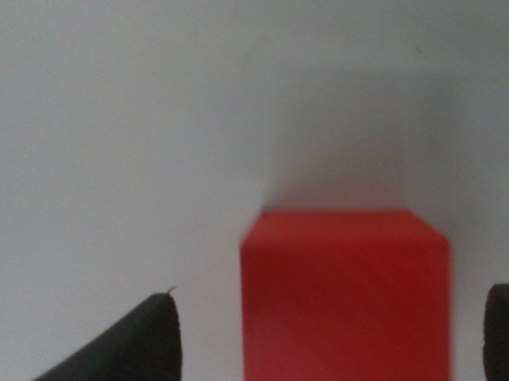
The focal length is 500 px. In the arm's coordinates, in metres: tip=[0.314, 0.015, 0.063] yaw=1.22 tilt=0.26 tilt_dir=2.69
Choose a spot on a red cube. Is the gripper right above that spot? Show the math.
Red cube: at (345, 304)
Spot straight below the gripper: (335, 321)
Offset right in the picture ≈ 0.002 m
Offset up in the picture ≈ 0.005 m
Picture right, in the arm's axes = (cos(yaw), sin(yaw)) = (cos(1.22), sin(1.22)) = (0.344, 0.939)
Picture up, in the arm's axes = (-sin(yaw), cos(yaw)) = (-0.939, 0.344)
Move = offset right · picture right + offset up · picture up = 0.002 · (0.344, 0.939) + 0.005 · (-0.939, 0.344) = (-0.004, 0.004) m
Goal = tip + move = (0.314, 0.015) + (-0.004, 0.004) = (0.310, 0.019) m
Length of the move = √((-0.004)² + 0.004²) = 0.006 m
Lined up (within 0.02 m)? 0.006 < 0.02, so yes
